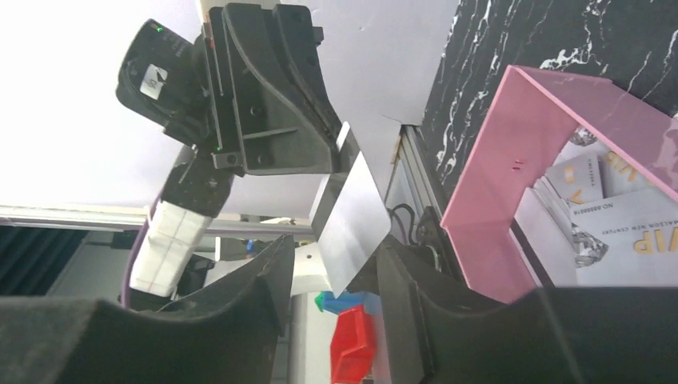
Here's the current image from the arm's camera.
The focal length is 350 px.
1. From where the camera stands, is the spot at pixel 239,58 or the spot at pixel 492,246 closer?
The spot at pixel 239,58
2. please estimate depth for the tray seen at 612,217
21.1 centimeters
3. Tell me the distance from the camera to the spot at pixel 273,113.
20.6 centimeters
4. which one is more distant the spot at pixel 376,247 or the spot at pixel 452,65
The spot at pixel 452,65
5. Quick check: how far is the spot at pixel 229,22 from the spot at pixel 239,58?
1.9 centimeters
